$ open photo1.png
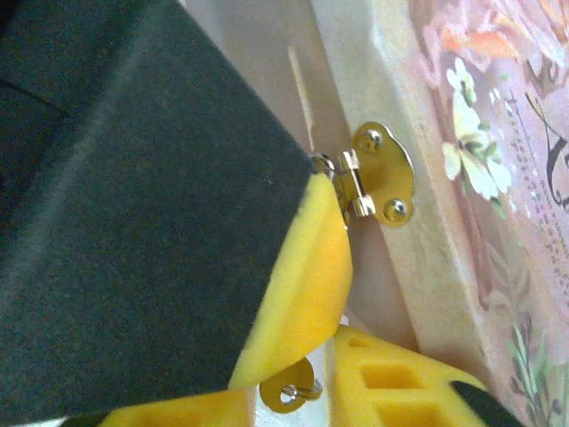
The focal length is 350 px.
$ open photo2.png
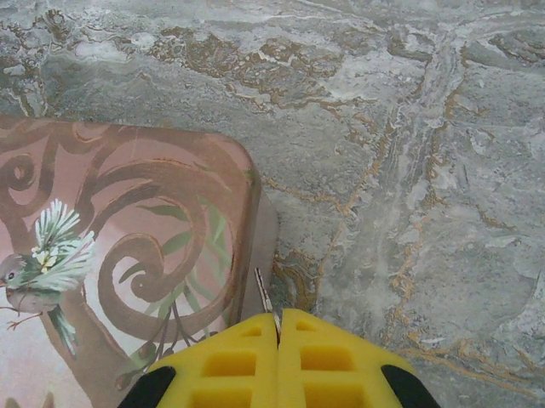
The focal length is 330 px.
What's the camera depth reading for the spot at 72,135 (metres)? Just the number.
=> 0.105
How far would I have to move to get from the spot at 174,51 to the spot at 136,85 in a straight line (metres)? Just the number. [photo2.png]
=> 0.032
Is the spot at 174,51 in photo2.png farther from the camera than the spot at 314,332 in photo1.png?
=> yep
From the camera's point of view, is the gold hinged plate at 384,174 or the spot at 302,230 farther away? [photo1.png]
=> gold hinged plate at 384,174
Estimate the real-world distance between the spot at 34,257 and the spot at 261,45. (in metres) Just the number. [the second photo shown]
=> 0.169
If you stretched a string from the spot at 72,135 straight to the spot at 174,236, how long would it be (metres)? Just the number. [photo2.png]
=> 0.049
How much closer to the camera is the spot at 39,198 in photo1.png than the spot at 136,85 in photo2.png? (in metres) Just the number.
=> 0.173
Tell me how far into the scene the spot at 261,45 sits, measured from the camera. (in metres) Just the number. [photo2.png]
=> 0.204
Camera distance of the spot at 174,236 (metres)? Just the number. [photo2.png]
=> 0.094
